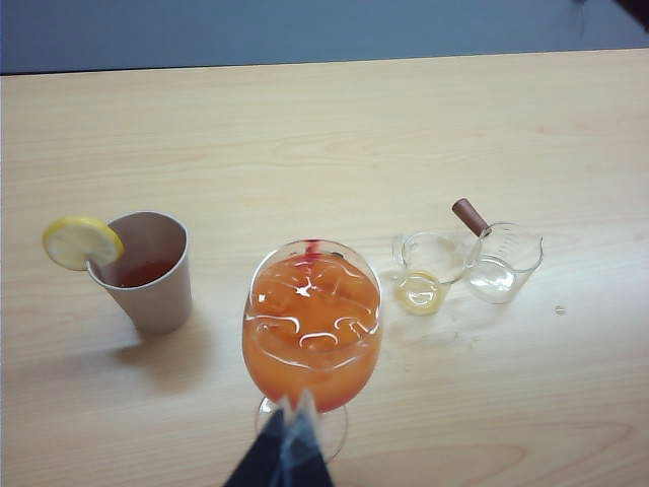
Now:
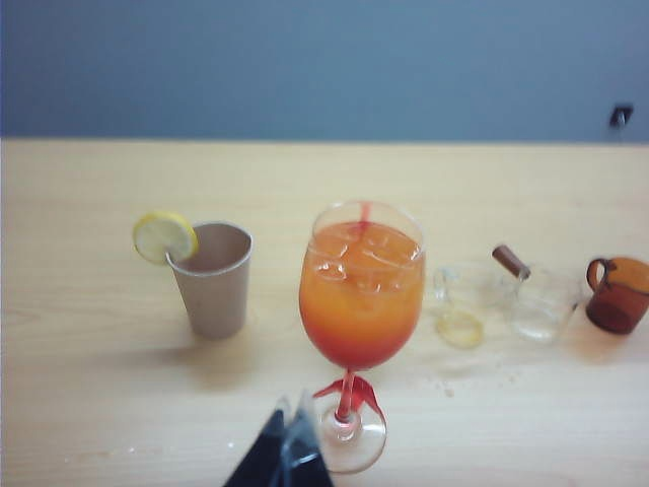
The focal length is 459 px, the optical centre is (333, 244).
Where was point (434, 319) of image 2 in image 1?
[393, 285]
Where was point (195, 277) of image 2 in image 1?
[126, 290]
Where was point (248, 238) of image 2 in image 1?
[183, 233]
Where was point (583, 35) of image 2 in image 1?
out of view
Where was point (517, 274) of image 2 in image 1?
[478, 233]
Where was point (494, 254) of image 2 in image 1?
[454, 208]
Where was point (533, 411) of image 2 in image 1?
[490, 379]
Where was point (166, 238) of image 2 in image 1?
[84, 246]
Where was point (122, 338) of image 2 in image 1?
[57, 342]
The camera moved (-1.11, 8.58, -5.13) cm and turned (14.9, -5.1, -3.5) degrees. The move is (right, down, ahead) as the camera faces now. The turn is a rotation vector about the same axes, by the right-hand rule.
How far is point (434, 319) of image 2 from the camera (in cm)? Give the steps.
Match in image 1: (393, 285)
Lens distortion: small
Without the rotation = (393, 285) rotated by (-14.9, 5.1, 3.5) degrees = (434, 418)
Disparity in y = 418 − 319 = 99 px
Pixels from centre = 418 − 244 = 174 px
Depth = (focal length × move down − pixels from centre × move ahead) / disparity = (459 × 8.58 − 174 × (-5.13)) / 99 = (3938.22 − (-892.62)) / 99 = 4830.84 / 99 = 48.8 cm
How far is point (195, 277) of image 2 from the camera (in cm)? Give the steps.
Match in image 1: (126, 290)
Lens distortion: small
Without the rotation = (126, 290) rotated by (-14.9, 5.1, 3.5) degrees = (157, 400)
Disparity in y = 400 − 277 = 123 px
Pixels from centre = 400 − 244 = 156 px
Depth = (focal length × move down − pixels from centre × move ahead) / disparity = (459 × 8.58 − 156 × (-5.13)) / 123 = (3938.22 − (-800.28)) / 123 = 4738.5 / 123 = 38.5 cm
